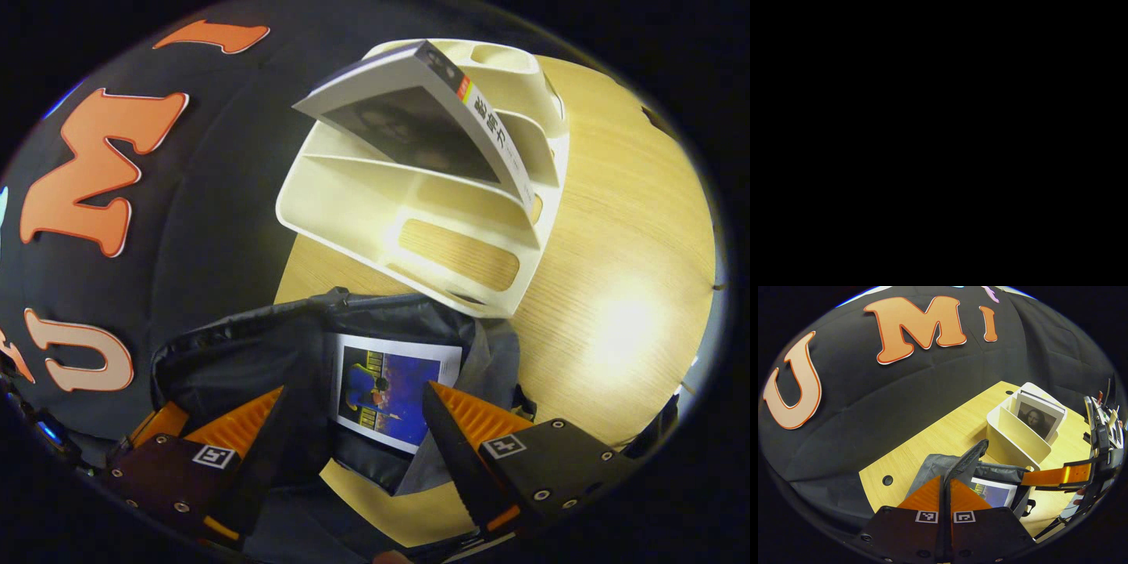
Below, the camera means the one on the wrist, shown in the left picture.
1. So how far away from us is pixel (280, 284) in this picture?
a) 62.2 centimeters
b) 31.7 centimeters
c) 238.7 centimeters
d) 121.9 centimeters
a
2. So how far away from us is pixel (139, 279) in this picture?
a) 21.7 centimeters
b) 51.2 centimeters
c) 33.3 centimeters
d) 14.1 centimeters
c
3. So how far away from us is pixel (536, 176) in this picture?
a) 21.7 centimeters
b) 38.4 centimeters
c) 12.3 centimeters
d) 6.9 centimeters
a
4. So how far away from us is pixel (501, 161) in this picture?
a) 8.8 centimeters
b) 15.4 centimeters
b
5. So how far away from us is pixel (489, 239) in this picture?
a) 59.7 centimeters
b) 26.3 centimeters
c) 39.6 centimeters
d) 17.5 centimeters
b
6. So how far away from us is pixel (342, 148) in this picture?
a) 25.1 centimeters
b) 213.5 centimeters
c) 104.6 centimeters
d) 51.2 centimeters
a
